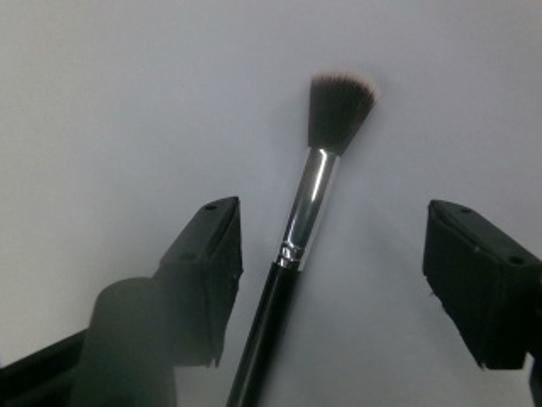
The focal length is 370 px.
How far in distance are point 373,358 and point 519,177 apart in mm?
91

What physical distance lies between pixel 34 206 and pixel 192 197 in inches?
2.93

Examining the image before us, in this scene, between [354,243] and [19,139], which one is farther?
[19,139]

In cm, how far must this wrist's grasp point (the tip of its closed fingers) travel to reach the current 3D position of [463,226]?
3.9

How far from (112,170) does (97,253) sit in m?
0.037

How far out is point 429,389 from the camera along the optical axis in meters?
0.139

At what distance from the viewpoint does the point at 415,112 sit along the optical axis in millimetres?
142

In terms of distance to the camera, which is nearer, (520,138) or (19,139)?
(520,138)

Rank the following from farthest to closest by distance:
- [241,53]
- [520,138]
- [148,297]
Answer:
[241,53] > [520,138] > [148,297]

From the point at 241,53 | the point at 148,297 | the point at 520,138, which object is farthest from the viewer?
the point at 241,53

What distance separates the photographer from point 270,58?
0.506 ft

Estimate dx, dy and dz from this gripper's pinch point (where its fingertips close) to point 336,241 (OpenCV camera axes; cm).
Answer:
(0.8, 0.7, 3.6)

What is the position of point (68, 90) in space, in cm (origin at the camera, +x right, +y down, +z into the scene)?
(-9.0, -5.1, 17.2)

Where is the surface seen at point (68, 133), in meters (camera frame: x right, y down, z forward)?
(-0.090, -0.031, 0.171)

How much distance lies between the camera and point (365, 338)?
5.66 inches

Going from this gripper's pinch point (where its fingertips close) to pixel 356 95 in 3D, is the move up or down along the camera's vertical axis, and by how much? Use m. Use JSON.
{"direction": "up", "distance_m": 0.044}

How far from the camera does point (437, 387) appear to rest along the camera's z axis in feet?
0.452

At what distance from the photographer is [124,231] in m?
0.165

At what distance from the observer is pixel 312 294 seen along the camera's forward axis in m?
0.148

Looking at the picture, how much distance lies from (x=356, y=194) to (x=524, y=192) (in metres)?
0.064

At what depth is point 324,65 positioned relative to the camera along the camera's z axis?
0.492 feet

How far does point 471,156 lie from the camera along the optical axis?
5.42 inches

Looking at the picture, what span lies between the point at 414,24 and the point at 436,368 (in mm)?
137

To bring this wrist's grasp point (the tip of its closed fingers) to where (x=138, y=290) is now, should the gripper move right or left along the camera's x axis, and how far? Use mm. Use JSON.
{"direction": "left", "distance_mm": 41}

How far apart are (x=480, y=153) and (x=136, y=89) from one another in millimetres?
146

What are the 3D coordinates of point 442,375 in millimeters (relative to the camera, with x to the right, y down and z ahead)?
(67, 67, 138)
